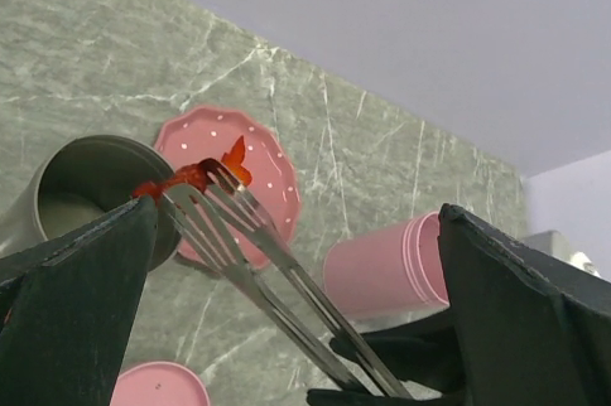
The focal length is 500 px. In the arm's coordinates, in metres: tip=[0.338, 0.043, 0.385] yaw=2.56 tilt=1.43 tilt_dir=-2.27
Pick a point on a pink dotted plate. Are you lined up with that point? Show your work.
Pink dotted plate: pixel (206, 131)
Going straight down, the gripper lands at: (24, 342)
Offset right in the picture: about 0.126 m
Offset up in the picture: about 0.245 m
Picture right, in the arm's axes = (cos(yaw), sin(yaw)) = (cos(2.56), sin(2.56)) = (-0.836, 0.549)
Picture up, in the arm's axes = (-sin(yaw), cos(yaw)) = (-0.549, -0.836)
Move = offset right * picture right + offset up * picture up = 0.126 * (-0.836, 0.549) + 0.245 * (-0.549, -0.836) = (-0.240, -0.136) m
Target = tip + move = (0.338, 0.043) + (-0.240, -0.136) = (0.098, -0.093) m
Length of the move = sqrt((-0.240)^2 + (-0.136)^2) = 0.276 m
Lined up (within 0.02 m)? 0.276 >= 0.02, so no
